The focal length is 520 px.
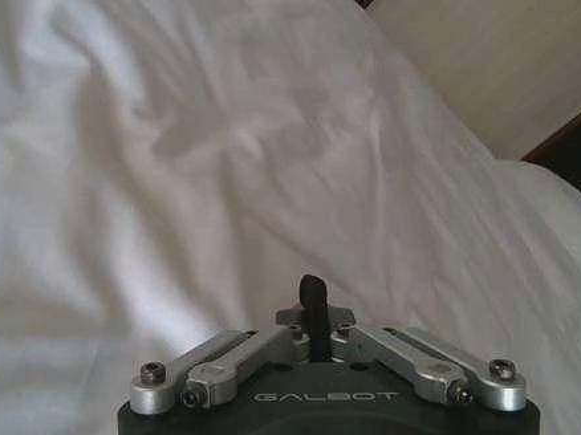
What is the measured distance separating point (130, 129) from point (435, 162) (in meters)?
0.588

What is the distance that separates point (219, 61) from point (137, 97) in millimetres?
136

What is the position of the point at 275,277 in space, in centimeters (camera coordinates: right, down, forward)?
(-0.8, 3.1, 27.5)

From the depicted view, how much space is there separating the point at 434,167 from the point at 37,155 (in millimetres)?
633

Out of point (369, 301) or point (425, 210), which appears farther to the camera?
point (425, 210)

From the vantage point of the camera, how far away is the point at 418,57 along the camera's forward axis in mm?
3380

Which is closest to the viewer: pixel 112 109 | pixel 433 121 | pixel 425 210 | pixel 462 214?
pixel 112 109

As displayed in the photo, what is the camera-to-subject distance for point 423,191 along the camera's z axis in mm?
620

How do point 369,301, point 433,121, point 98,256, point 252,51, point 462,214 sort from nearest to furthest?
point 98,256 < point 369,301 < point 252,51 < point 462,214 < point 433,121

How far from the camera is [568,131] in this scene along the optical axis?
3.433m

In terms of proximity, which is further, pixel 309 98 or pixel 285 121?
pixel 309 98

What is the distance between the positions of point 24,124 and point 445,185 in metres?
0.603

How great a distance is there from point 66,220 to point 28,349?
0.055m

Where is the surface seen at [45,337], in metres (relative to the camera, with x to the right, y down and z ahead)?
(-0.080, 0.039, 0.171)

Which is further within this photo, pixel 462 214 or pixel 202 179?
pixel 462 214

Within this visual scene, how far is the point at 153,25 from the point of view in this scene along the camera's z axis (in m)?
0.370

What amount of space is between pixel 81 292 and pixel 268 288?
0.324 feet

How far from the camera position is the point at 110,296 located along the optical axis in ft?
0.648

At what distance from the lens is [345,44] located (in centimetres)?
83.5

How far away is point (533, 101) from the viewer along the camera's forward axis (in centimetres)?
347.1

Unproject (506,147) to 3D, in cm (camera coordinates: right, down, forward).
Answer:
(150.2, -48.7, 364.1)

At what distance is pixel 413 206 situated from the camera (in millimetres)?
543

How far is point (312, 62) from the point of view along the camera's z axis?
2.117 feet
